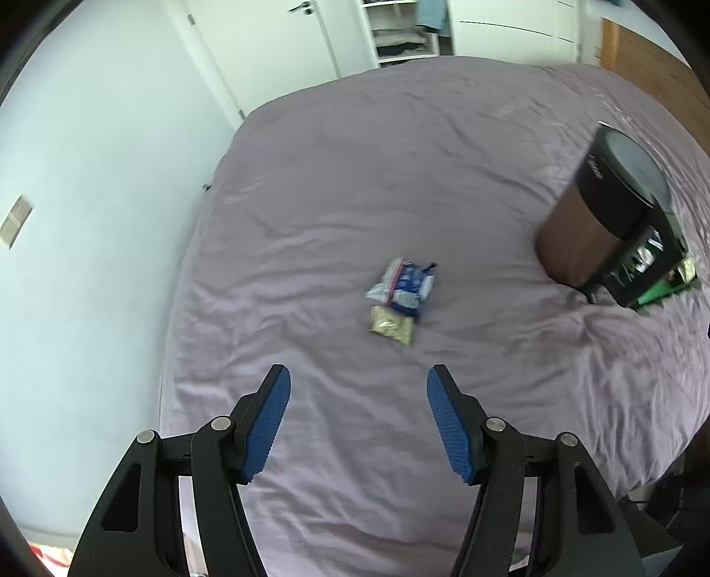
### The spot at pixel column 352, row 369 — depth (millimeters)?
~337 millimeters

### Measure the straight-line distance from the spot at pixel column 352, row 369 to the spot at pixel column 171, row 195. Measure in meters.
~1.46 meters

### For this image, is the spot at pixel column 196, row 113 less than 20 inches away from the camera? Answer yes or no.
no

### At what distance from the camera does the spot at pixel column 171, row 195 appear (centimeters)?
~116 centimeters

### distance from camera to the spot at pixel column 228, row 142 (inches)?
~66 inches

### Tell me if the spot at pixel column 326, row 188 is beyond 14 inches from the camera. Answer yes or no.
yes

